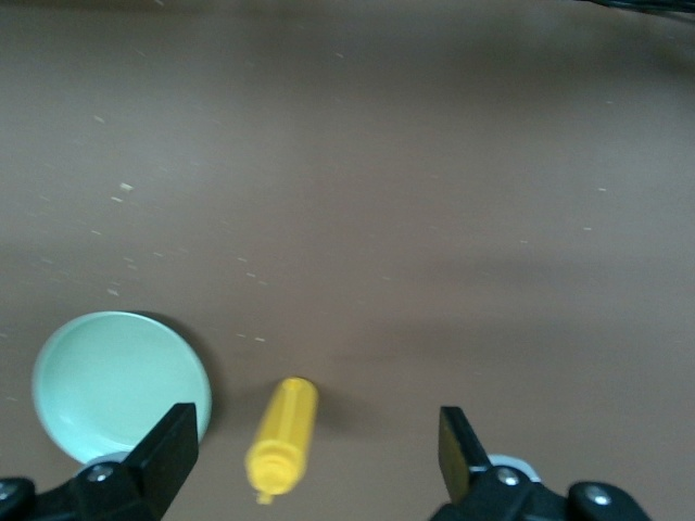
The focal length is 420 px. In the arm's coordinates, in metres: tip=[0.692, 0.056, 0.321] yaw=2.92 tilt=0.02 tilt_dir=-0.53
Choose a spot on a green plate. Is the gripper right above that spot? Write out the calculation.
Green plate: at (109, 380)
Spot straight below the gripper: (344, 284)
Gap right in the picture ≈ -0.280 m
Gap up in the picture ≈ -0.112 m
Picture right, in the arm's axes = (cos(yaw), sin(yaw)) = (cos(2.92), sin(2.92)) = (-0.976, 0.220)
Picture up, in the arm's axes = (-sin(yaw), cos(yaw)) = (-0.220, -0.976)
Move = gap right * picture right + gap up * picture up = -0.280 * (-0.976, 0.220) + (-0.112) * (-0.220, -0.976) = (0.298, 0.048) m
Goal = tip + move = (0.692, 0.056) + (0.298, 0.048) = (0.990, 0.104) m
Distance to move = sqrt(0.298^2 + 0.048^2) = 0.302 m
Lined up (within 0.02 m)? 0.302 >= 0.02, so no
